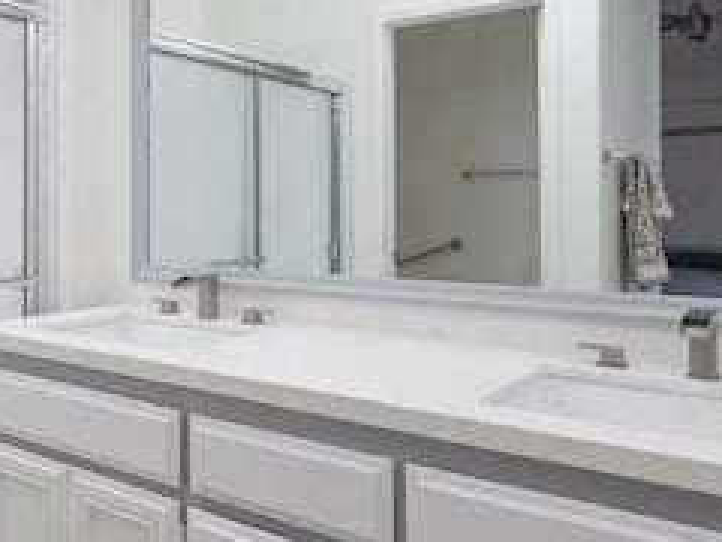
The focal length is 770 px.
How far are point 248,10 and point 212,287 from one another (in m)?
0.77

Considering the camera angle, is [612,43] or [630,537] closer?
[630,537]

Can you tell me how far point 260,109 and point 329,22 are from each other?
32 centimetres

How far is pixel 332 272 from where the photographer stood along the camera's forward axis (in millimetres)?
1982

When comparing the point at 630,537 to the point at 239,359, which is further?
the point at 239,359

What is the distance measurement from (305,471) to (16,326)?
91cm

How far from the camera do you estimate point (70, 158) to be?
7.26 feet

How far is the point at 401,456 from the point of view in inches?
49.9

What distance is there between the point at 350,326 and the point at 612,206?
65 centimetres

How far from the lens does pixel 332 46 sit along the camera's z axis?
1.93m

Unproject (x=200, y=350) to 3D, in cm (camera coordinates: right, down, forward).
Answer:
(-35, 17, 162)

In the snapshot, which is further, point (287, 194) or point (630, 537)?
point (287, 194)

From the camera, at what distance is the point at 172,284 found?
2.16 meters

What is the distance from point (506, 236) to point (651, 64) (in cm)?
43

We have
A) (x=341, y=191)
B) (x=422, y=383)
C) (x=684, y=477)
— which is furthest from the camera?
(x=341, y=191)

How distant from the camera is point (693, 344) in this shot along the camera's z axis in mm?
1446

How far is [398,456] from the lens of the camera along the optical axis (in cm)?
127

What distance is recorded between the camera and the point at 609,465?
1.10 metres

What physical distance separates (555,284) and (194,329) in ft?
2.90

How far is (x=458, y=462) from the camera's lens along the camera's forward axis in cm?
123

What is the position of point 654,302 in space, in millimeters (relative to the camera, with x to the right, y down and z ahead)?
(517, 47, 1576)

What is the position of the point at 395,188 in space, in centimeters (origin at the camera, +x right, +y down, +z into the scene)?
(6, -20, 188)

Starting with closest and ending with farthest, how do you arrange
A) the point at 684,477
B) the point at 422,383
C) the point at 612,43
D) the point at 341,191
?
the point at 684,477, the point at 422,383, the point at 612,43, the point at 341,191
